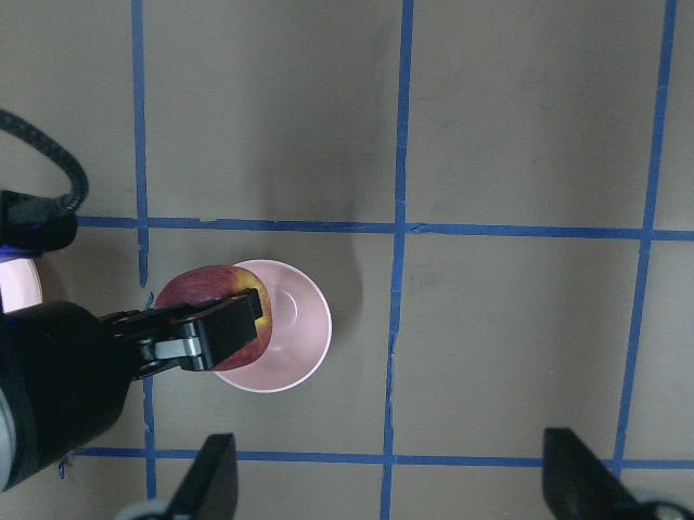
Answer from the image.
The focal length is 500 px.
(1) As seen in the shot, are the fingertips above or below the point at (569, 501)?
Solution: In the shot, the fingertips are above the point at (569, 501).
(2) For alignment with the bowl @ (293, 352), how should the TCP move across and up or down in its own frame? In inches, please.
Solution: Move the gripper 2.8 inches to the left and 2.6 inches down.
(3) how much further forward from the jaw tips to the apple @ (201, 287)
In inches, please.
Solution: Roughly 7.1 inches ahead of the tips.
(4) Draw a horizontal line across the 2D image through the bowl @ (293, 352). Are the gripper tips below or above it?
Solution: In the 2D image, the gripper tips are below the bowl @ (293, 352).
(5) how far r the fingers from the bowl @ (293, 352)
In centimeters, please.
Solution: 34.5 centimeters in a straight line.
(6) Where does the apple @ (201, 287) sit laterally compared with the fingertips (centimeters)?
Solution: About 11.3 centimeters to the left, I think.
